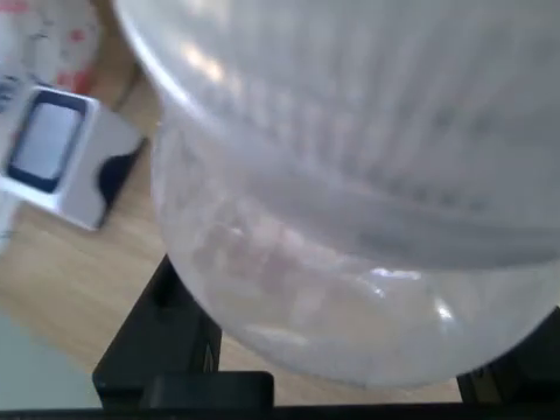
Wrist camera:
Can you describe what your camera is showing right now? A translucent, rounded plastic container with a ridged whitish lid fills much of the view, very close to the camera, with black gripper parts along the bottom edge. Behind it is a light wooden surface with a small white and dark box-like object and, in the upper left corner, something white with red or pink markings.
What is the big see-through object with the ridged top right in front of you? A plastic container with a lid
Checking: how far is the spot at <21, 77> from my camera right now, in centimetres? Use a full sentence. The distance from the camera to the spot at <21, 77> is 37cm.
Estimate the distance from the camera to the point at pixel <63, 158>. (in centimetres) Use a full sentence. The distance between the lens and the point at pixel <63, 158> is 34cm.
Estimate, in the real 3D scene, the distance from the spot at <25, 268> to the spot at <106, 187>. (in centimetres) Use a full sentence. As the crow flies, the spot at <25, 268> to the spot at <106, 187> is 13cm.
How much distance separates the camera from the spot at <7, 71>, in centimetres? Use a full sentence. The depth of the spot at <7, 71> is 36cm.
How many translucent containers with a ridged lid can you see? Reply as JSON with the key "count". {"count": 1}
